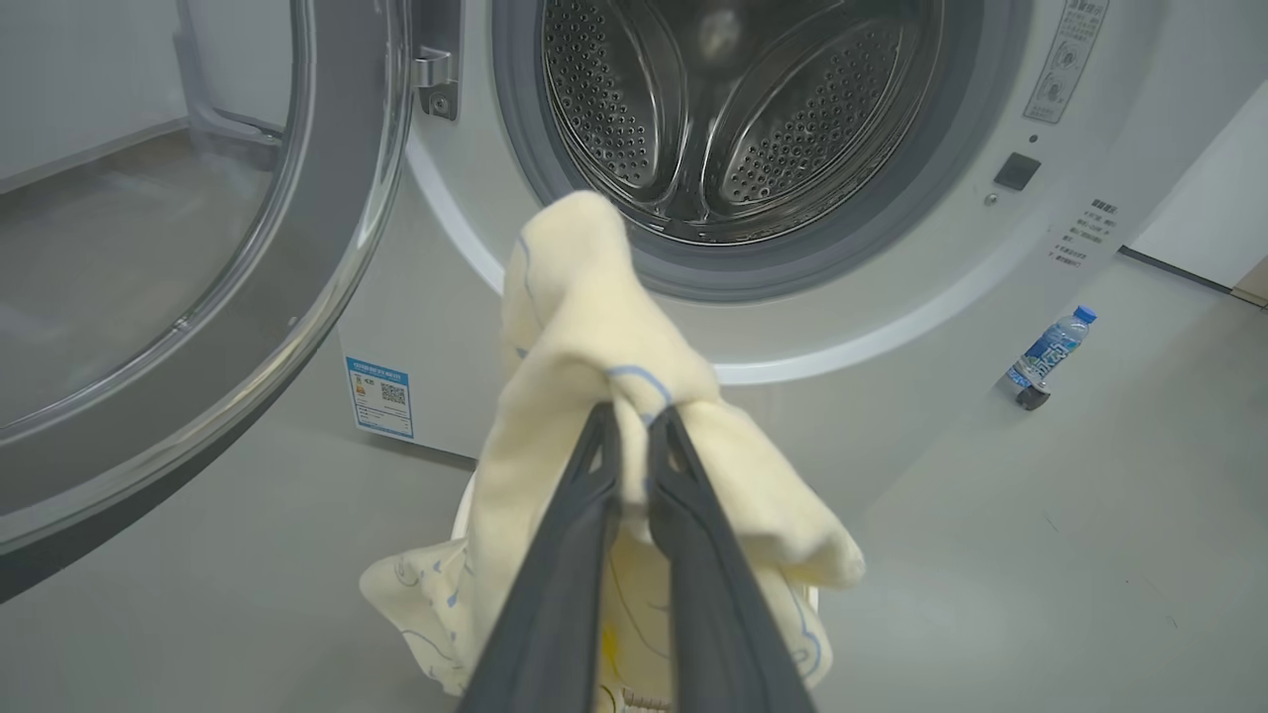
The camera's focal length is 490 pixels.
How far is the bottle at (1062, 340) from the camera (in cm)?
104.1
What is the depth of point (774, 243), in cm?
39.9
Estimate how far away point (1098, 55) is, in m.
0.28
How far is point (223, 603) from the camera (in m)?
0.41
